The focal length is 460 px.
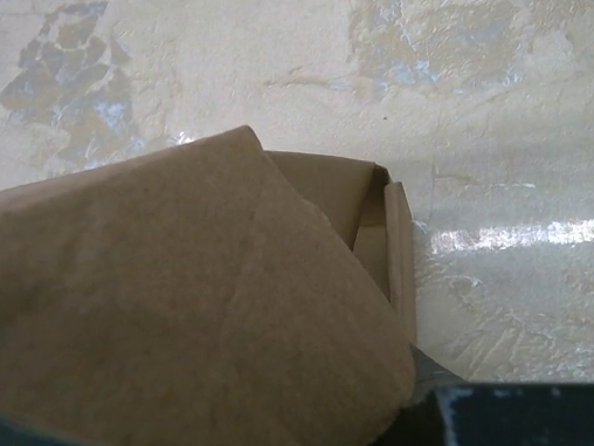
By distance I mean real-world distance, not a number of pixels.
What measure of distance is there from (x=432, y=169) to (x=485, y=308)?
61 millimetres

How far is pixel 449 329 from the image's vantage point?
0.575ft

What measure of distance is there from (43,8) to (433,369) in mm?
330

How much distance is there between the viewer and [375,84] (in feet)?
0.681

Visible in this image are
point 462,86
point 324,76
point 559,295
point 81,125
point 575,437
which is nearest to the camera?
point 575,437

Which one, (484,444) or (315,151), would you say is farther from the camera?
(315,151)

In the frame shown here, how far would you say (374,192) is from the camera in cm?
18.6

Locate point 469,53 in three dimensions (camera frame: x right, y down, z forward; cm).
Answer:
(7.4, -7.3, 19.4)

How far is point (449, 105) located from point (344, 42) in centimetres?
6.1

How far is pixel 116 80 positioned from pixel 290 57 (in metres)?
0.106

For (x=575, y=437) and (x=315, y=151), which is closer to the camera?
(x=575, y=437)

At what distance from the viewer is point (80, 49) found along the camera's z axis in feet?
0.928

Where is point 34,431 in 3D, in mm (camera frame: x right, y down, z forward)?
(-19, 15, 33)

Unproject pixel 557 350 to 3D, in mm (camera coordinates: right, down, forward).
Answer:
(95, 47, 160)

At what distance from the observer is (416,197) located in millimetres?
190

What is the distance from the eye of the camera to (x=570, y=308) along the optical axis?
161 millimetres

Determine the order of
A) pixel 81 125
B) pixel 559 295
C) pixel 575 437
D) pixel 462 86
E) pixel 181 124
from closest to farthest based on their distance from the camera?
pixel 575 437 → pixel 559 295 → pixel 462 86 → pixel 181 124 → pixel 81 125

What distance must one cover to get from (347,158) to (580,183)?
0.296 feet

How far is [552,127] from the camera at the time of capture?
0.175 meters

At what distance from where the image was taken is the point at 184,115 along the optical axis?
244 millimetres

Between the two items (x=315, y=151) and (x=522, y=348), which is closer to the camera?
(x=522, y=348)

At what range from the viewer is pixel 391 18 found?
21.1 cm

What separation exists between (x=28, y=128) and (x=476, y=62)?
0.254 m
